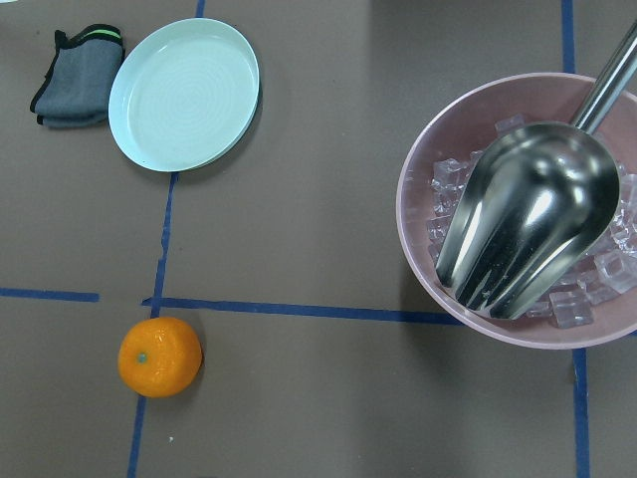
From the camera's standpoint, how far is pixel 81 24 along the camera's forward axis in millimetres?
601

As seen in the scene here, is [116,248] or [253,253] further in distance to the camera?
[116,248]

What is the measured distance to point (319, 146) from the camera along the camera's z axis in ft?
1.574

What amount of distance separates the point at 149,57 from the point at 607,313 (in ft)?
1.771

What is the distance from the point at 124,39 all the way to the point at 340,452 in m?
0.540

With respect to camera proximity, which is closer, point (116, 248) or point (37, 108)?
point (116, 248)

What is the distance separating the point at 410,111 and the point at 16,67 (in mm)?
529

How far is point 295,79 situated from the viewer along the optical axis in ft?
1.654

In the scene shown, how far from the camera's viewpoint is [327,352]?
1.421 feet

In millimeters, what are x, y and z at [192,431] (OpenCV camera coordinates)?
(-124, 189, 449)

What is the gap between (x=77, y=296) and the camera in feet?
1.686

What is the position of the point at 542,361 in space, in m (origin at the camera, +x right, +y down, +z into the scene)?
(0.188, 0.105, 0.387)

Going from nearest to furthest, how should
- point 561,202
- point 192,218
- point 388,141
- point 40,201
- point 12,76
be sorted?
point 561,202 → point 388,141 → point 192,218 → point 40,201 → point 12,76

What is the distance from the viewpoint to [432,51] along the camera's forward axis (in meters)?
0.471

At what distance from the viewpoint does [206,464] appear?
1.439ft

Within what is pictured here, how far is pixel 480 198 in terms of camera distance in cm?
34.3

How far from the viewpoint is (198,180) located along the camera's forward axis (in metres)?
0.507

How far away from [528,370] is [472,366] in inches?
1.77

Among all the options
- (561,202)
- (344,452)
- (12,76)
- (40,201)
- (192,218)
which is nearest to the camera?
(561,202)

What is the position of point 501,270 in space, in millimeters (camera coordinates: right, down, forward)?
(136, 25, 345)

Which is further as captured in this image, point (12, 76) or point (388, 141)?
point (12, 76)

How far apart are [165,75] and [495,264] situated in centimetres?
42.7

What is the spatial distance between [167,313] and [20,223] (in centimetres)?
23.6
